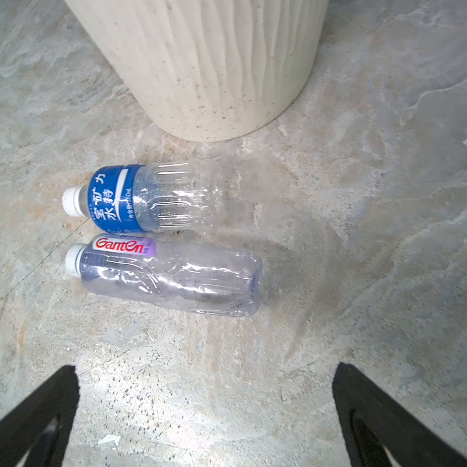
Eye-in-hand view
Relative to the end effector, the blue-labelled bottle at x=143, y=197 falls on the left.
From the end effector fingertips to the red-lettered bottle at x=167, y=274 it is 127 mm.
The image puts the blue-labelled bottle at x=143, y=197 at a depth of 231 mm.
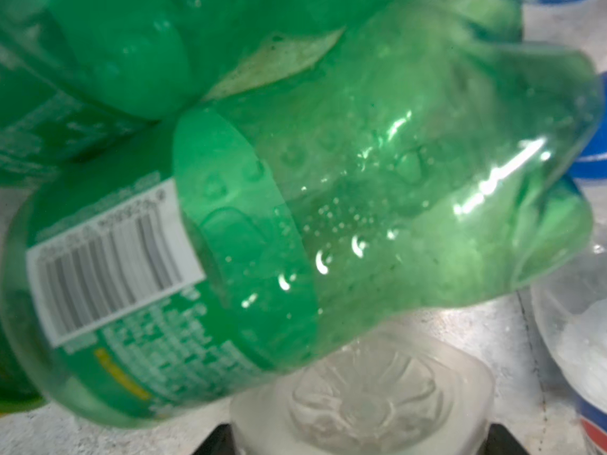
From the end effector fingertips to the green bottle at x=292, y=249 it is 60 mm.
